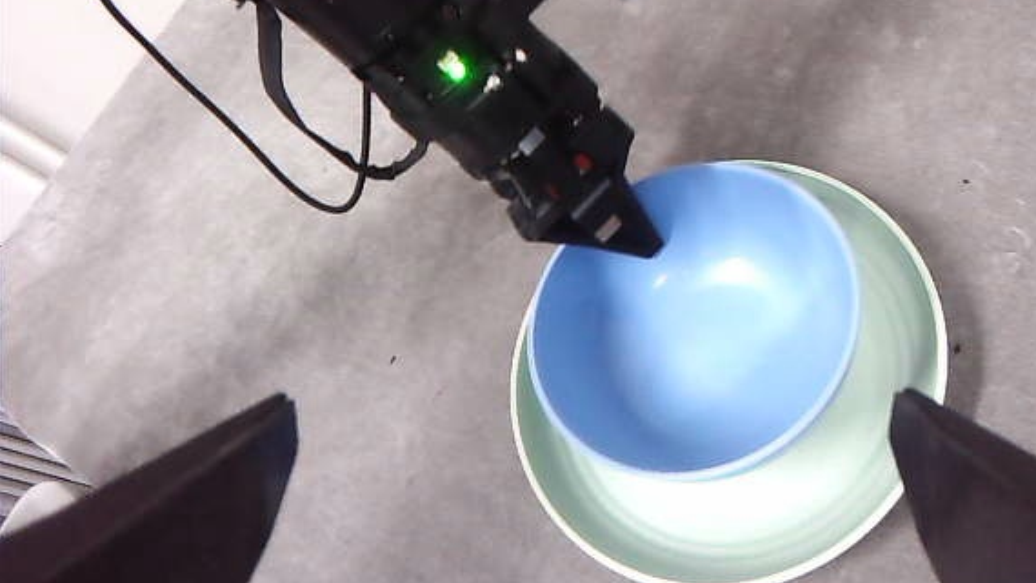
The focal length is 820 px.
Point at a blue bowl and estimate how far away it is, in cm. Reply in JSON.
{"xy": [700, 315], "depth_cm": 37.4}
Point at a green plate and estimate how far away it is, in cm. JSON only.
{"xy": [762, 547], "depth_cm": 33.8}
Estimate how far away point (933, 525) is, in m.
0.109
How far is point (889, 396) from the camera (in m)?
0.344
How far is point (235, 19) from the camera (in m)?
0.746
